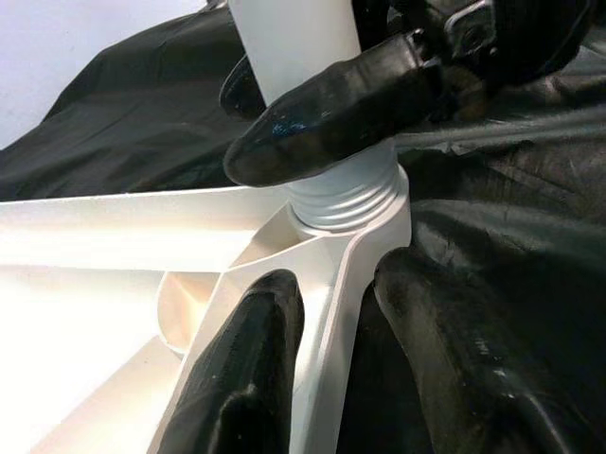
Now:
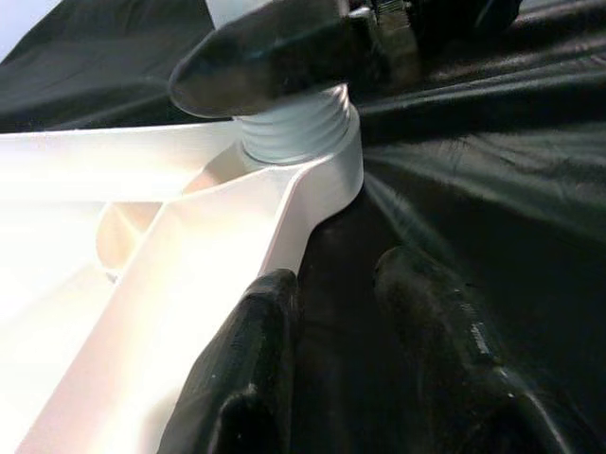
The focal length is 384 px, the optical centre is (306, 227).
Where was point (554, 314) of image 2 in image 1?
out of view
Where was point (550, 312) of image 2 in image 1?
out of view
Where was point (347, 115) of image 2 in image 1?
[397, 178]
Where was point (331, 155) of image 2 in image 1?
[383, 221]
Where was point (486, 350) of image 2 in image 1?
on the gripper
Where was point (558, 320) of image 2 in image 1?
out of view
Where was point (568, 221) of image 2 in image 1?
out of view
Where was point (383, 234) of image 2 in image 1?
hidden
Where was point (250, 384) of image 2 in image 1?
on the gripper
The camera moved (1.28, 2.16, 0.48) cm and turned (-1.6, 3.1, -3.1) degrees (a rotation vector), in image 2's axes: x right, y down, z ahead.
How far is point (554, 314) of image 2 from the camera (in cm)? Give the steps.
Match in image 1: out of view, so can't triangulate
Depth by eye ≈ 12.6 cm
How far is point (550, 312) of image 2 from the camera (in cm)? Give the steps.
Match in image 1: out of view, so can't triangulate
Depth by eye ≈ 12.7 cm
